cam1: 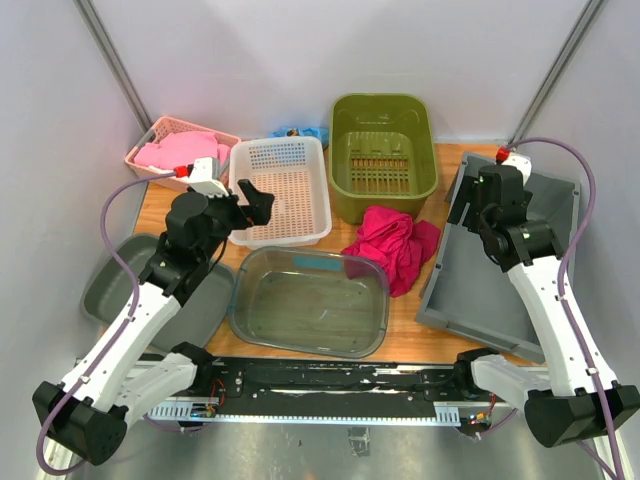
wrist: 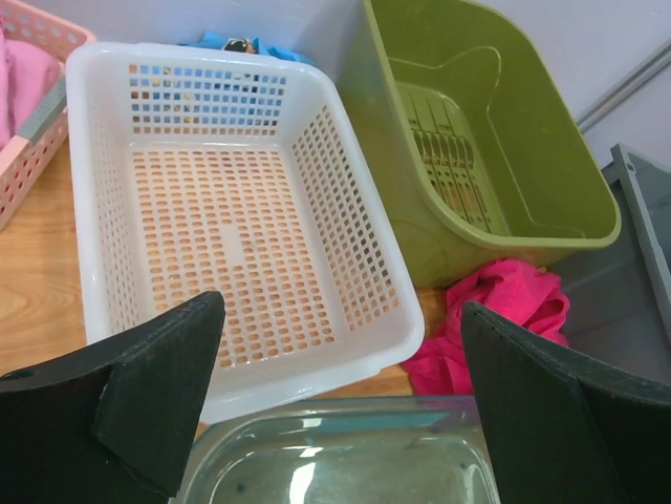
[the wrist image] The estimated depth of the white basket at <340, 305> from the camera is 17.6 inches.
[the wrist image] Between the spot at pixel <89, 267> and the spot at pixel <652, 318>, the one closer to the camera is the spot at pixel <89, 267>.
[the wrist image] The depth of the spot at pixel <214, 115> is 18.2 inches.
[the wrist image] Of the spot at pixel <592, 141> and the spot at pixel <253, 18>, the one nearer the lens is the spot at pixel <253, 18>.
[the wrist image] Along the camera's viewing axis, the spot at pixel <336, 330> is 17.5 inches out.
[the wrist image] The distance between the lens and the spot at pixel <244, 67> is 16.9 inches.
